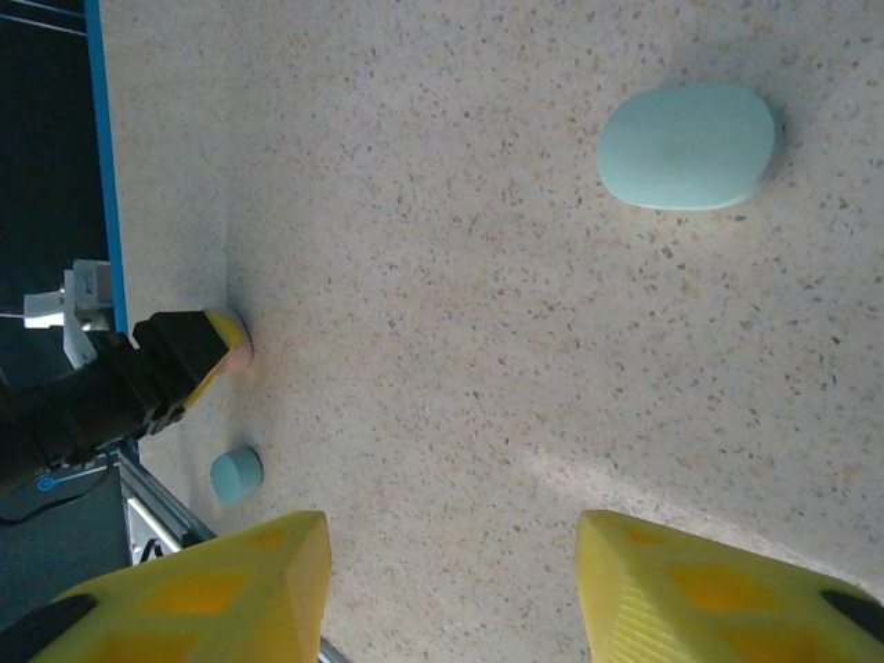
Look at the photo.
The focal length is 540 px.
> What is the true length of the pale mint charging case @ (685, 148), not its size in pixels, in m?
0.06 metres.
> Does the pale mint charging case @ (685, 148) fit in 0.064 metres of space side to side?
Yes.
